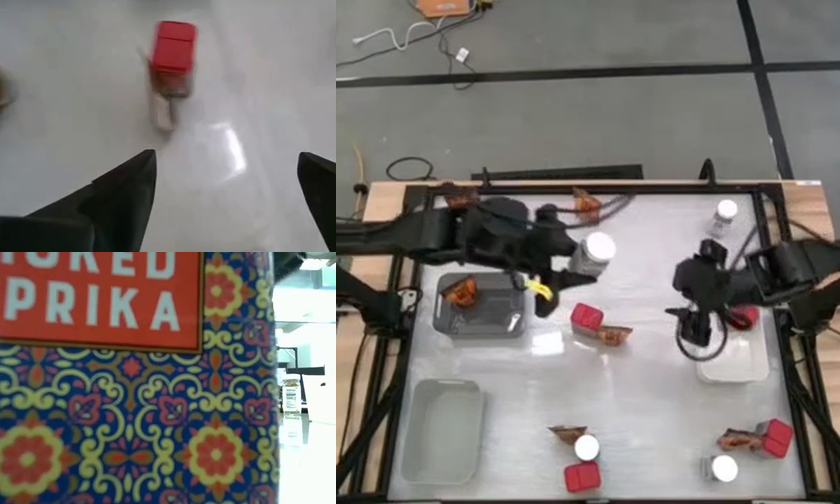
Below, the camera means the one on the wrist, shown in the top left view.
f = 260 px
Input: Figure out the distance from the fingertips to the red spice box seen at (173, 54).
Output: 8.2 inches, roughly.
